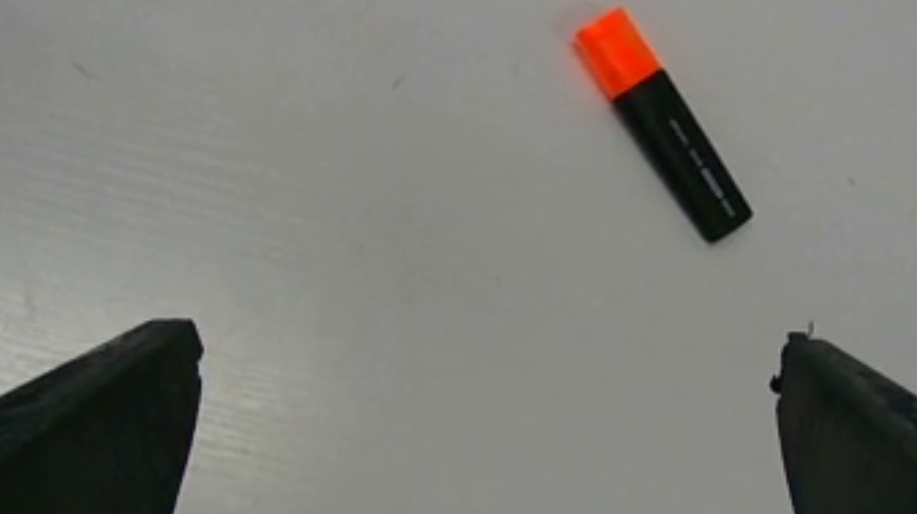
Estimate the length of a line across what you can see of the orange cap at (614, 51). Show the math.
Actual span ≈ 3.1 cm
Edge pixels: (595, 19), (635, 84)
Apparent span = √((635 − 595)² + (84 − 19)²) = 76 px
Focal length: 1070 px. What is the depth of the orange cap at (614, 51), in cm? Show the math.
Distance = focal length × actual span / apparent span = 1070 × 3.1 / 76 = 43.6 cm
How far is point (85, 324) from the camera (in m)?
0.367
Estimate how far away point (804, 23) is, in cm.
48.8
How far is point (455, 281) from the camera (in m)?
0.409
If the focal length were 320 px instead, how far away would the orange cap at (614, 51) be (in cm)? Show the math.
Distance = focal length × actual span / apparent span = 320 × 3.1 / 76 = 13.1 cm
